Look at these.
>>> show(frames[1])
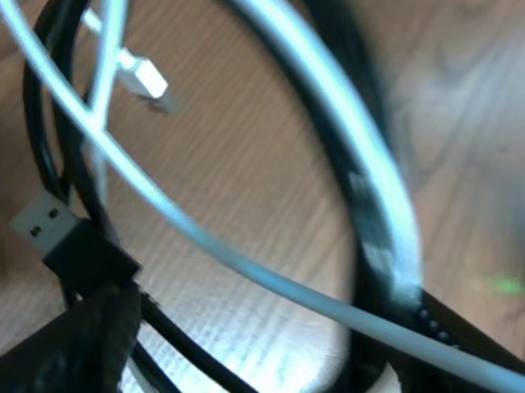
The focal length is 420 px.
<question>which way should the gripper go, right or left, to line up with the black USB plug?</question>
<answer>left</answer>
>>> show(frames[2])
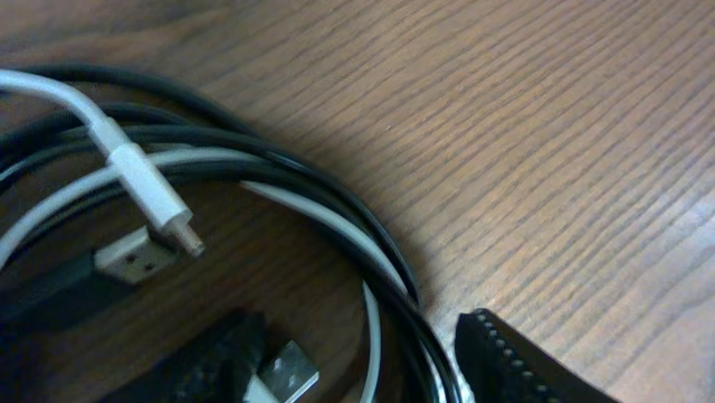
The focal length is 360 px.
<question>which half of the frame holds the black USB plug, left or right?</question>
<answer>left</answer>
